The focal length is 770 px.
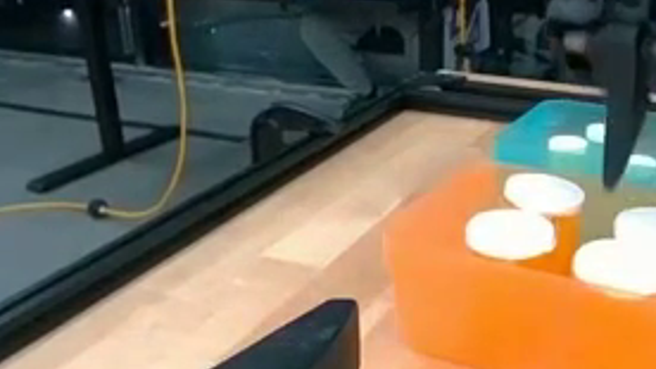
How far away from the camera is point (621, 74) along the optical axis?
39.6cm

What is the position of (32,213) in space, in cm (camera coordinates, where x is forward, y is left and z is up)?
(247.5, 85.2, -8.8)

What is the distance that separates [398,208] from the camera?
1.943 feet

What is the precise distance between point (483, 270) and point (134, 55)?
3.531 meters

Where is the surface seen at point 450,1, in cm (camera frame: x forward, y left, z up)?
(212.9, -34.4, 50.8)

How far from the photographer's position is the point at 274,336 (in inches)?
3.76

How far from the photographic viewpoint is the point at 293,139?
0.707 meters

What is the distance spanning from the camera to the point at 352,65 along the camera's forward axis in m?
2.307

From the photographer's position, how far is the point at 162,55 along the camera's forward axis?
3.677 meters

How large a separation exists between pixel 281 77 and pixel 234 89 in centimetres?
21.5

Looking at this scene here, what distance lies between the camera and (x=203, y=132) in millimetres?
3036

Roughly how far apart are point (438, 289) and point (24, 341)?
0.725ft

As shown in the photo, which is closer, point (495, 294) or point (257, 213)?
point (495, 294)

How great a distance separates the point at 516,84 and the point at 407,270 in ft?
1.636

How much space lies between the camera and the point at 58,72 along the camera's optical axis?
12.960ft

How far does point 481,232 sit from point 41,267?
6.319ft

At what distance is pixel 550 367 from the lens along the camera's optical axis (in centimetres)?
36.9

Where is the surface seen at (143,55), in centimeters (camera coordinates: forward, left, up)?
(370.6, 80.1, 57.5)

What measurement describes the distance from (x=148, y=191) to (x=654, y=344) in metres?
2.357

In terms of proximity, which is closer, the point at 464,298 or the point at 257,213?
the point at 464,298
